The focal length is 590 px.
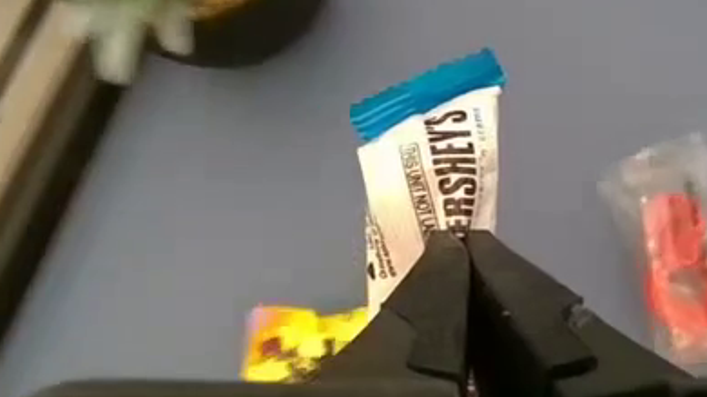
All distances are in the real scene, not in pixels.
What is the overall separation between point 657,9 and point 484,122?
14.0cm

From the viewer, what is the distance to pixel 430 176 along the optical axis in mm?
114

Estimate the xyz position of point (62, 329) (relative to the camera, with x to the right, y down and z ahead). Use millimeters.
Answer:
(-111, 50, 241)

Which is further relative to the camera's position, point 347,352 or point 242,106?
point 242,106

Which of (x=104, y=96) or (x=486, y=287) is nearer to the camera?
(x=486, y=287)

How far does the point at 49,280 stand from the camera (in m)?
0.249

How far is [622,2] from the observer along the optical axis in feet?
0.693

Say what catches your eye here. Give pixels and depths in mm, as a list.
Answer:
- wrapper (412, 182): 115 mm
- yellow packet (303, 341): 194 mm

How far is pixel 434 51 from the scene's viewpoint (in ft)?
0.749

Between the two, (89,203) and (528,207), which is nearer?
(528,207)

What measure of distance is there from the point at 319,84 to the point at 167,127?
0.068 metres

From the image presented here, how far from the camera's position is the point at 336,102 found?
9.23 inches

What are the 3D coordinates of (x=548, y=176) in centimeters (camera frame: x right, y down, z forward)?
(6.9, -0.8, 20.2)

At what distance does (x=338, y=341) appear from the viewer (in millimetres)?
193

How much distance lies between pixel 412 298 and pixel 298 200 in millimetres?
154

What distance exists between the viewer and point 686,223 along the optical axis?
17.5cm

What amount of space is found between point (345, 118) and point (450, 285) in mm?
158

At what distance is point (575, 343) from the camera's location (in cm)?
6.4
